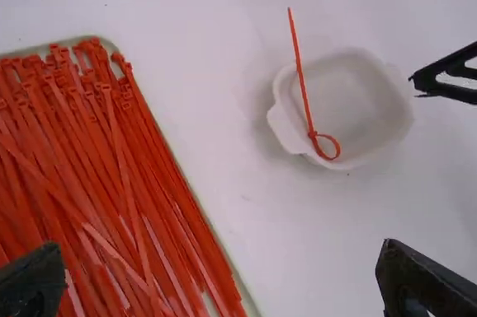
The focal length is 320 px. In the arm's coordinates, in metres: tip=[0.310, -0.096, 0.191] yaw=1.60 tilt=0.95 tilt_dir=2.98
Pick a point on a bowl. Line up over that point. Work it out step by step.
Bowl: at (287, 126)
Where the gripper would land: (158, 288)
Error right in the image ≈ 0.123 m
Error up in the image ≈ 0.161 m
Image right, in the arm's axes = (cos(yaw), sin(yaw)) = (cos(1.60), sin(1.60)) = (-0.029, 1.000)
Image up, in the arm's axes = (-sin(yaw), cos(yaw)) = (-1.000, -0.029)
Move = error right × image right + error up × image up = 0.123 × (-0.029, 1.000) + 0.161 × (-1.000, -0.029) = (-0.165, 0.118) m
New position = tip + move = (0.310, -0.096) + (-0.165, 0.118) = (0.145, 0.022) m
Length of the move = √((-0.165)² + 0.118²) = 0.203 m
Lined up to begin with (within 0.02 m)? 0.203 ≥ 0.02, so no
